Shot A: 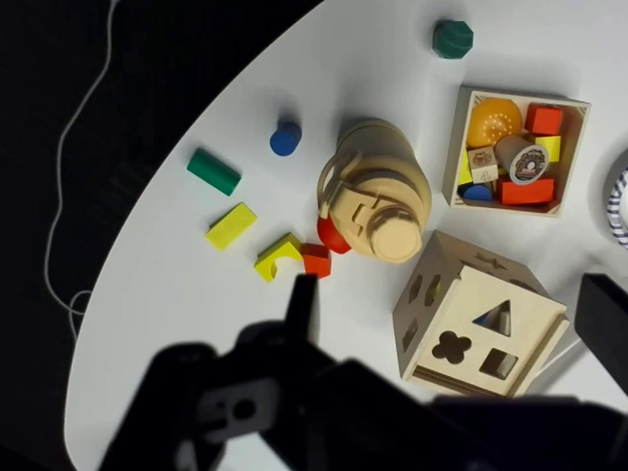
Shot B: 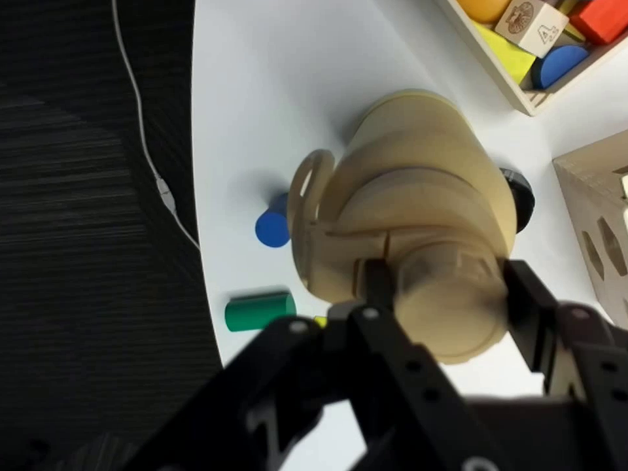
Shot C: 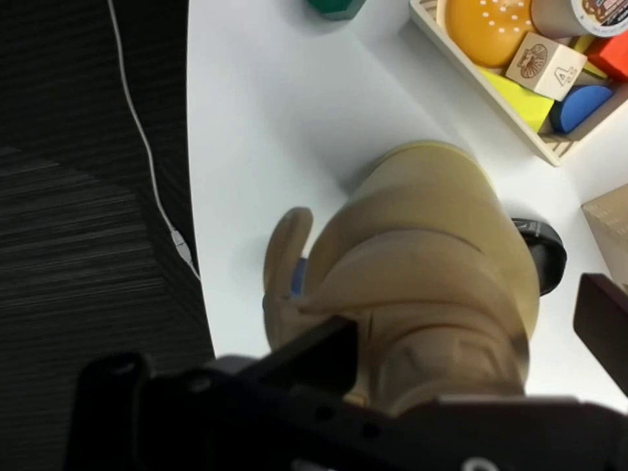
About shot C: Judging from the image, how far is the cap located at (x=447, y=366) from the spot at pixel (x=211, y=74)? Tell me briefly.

Just about 0.308 m.

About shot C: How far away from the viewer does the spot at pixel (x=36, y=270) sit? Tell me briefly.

Somewhere near 1.380 m.

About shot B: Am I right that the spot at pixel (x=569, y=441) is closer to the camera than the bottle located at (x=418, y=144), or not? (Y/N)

Y

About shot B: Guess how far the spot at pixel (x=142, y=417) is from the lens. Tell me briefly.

1.576 m or so.

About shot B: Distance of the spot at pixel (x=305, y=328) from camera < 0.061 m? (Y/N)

N

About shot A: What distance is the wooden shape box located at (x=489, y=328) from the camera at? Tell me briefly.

0.528 m.

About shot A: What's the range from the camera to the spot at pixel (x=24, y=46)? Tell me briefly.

1.326 m or so.

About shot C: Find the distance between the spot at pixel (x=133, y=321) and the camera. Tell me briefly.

1.372 m, roughly.

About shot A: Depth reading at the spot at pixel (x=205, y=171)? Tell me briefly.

Approximately 0.586 m.

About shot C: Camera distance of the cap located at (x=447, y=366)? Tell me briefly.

Looks like 0.120 m.

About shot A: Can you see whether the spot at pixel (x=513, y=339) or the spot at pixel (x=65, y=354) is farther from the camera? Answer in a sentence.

The spot at pixel (x=65, y=354) lies farther out.

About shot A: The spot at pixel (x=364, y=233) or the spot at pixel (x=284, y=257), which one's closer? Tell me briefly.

The spot at pixel (x=364, y=233), I think.

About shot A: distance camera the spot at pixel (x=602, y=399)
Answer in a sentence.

I'd estimate 0.671 m.

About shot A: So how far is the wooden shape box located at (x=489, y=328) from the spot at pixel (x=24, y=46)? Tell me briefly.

1.376 m or so.

